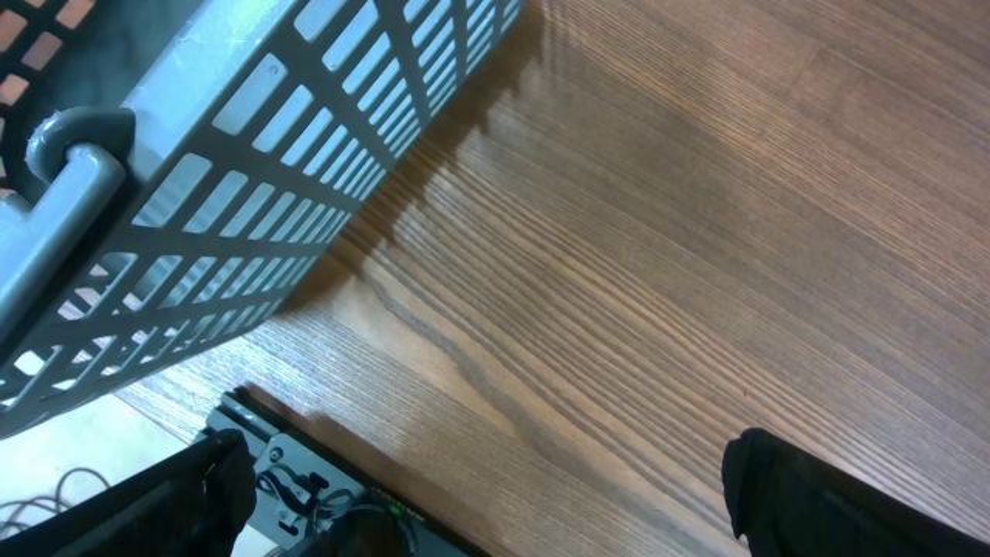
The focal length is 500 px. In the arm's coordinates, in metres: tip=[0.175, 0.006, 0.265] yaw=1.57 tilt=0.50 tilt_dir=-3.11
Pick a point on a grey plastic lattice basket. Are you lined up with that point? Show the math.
Grey plastic lattice basket: at (166, 242)
Spot straight below the gripper: (501, 340)
Error right in the picture ≈ -0.106 m
Error up in the picture ≈ 0.047 m
Picture right, in the arm's axes = (cos(yaw), sin(yaw)) = (cos(1.57), sin(1.57)) = (0.001, 1.000)
Picture up, in the arm's axes = (-sin(yaw), cos(yaw)) = (-1.000, 0.001)
Move = error right × picture right + error up × picture up = -0.106 × (0.001, 1.000) + 0.047 × (-1.000, 0.001) = (-0.047, -0.106) m
New position = tip + move = (0.175, 0.006) + (-0.047, -0.106) = (0.128, -0.100) m
Distance to move = √((-0.047)² + (-0.106)²) = 0.116 m
Lined up (within 0.02 m)? 0.116 ≥ 0.02, so no
